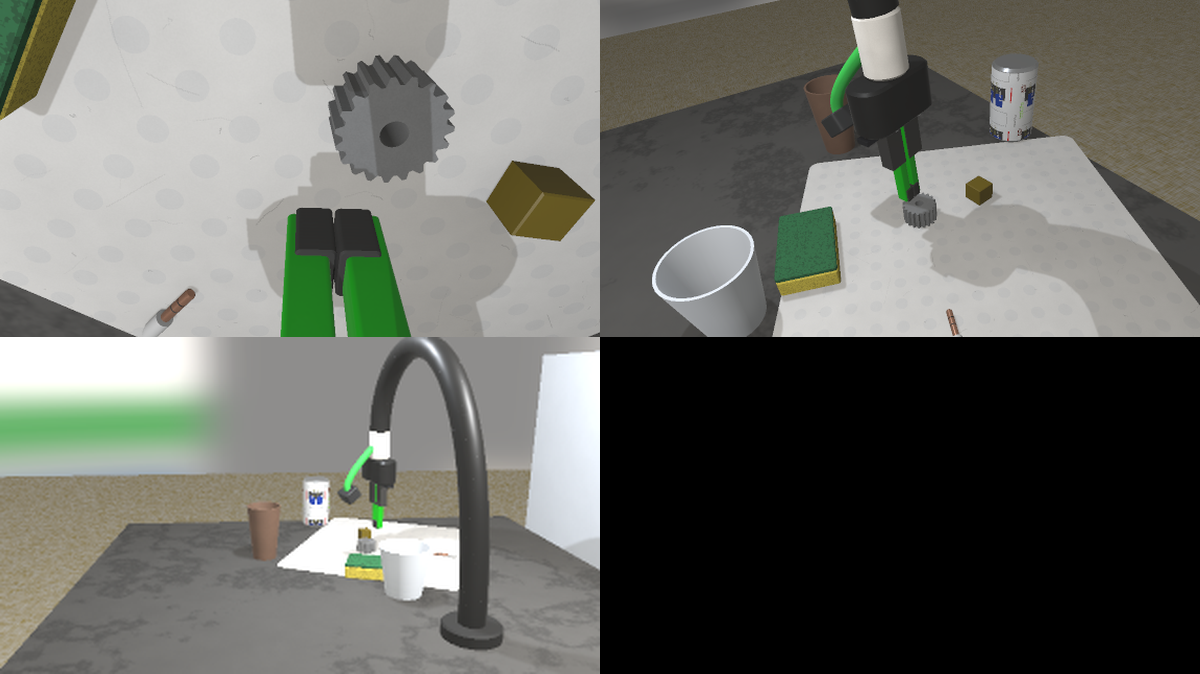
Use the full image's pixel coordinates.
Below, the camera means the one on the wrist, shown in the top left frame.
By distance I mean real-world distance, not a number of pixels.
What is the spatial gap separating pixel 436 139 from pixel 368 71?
0.034m

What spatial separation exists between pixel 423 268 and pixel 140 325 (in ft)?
0.587

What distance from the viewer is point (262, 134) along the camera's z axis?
0.148m

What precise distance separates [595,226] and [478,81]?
0.119 metres

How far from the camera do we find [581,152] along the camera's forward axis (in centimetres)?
15.9

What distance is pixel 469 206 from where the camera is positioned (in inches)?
6.92

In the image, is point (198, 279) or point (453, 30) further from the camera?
point (198, 279)

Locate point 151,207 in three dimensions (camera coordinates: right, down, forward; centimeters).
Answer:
(-7.2, 1.9, 16.9)

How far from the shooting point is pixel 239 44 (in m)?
0.127

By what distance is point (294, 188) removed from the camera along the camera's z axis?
0.543 feet

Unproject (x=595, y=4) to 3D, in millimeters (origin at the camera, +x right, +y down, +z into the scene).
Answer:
(104, -58, 123)

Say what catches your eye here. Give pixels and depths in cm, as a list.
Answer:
- gear [387, 107]: 11.8 cm
- plug [166, 315]: 20.6 cm
- block [538, 202]: 14.3 cm

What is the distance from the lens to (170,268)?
194 millimetres

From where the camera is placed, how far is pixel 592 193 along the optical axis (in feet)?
0.570

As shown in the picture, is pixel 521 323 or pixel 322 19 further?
pixel 521 323

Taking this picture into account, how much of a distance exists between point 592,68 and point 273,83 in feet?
0.410

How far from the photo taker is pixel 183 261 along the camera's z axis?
19.2 centimetres
